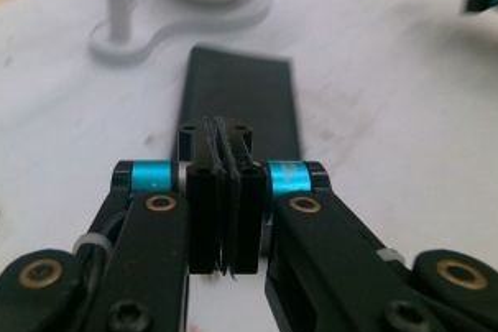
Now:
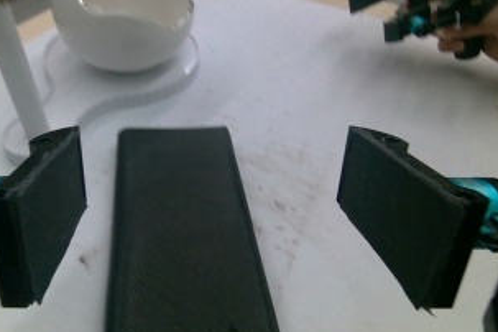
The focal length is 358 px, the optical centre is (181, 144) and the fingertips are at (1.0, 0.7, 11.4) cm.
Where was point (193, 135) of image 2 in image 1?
[258, 63]
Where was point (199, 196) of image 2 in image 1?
[258, 110]
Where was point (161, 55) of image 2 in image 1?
out of view
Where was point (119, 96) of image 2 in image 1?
[195, 19]
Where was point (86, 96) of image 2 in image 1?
[165, 15]
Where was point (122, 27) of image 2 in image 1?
out of view
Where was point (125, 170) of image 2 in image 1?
[194, 78]
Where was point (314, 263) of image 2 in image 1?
[351, 183]
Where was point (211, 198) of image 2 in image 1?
[267, 113]
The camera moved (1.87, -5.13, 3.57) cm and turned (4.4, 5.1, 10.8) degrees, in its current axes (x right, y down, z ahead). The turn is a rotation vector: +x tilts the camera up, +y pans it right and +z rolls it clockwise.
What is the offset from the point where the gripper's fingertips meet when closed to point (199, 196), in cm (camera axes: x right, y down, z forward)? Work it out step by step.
Match in image 1: (258, 110)
Lens distortion: small
With the camera's turn undone = (258, 110) rotated by (-4.4, -5.1, -10.8) degrees = (220, 127)
Disparity in y = 127 - 196 = -69 px
Pixels from centre = 127 - 144 = -17 px
Depth = (focal length × move down - pixels from centre × move ahead) / disparity = (358 × (-5.13) - (-17) × 3.57) / (-69) = (-1836.54 - (-60.69)) / (-69) = -1775.85 / (-69) = 25.7 cm
Right of the camera = (x - centre x) × depth / focal length = (199 - 181) × 25.7 / 358 = 1.3 cm
Down from the camera = (y - centre y) × depth / focal length = (196 - 144) × 25.7 / 358 = 3.7 cm
From the fingertips = (right, down, depth) - fingertips = (1.3, 3.7, 25.7) - (1.0, 0.7, 11.4) = (0.3, 3.0, 14.3) cm
Is that point where the fingertips would close? no
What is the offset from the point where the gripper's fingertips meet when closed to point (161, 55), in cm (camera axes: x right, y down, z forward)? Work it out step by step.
Match in image 1: out of view, so can't triangulate
Estimated depth ≈ 33.3 cm
Right of the camera = (x - centre x) × depth / focal length = (161 - 181) × 33.3 / 358 = -1.9 cm
Down from the camera = (y - centre y) × depth / focal length = (55 - 144) × 33.3 / 358 = -8.3 cm
From the fingertips = (right, down, depth) - fingertips = (-1.9, -8.3, 33.3) - (1.0, 0.7, 11.4) = (-2.9, -9.0, 21.9) cm
Is that point where the fingertips would close? no
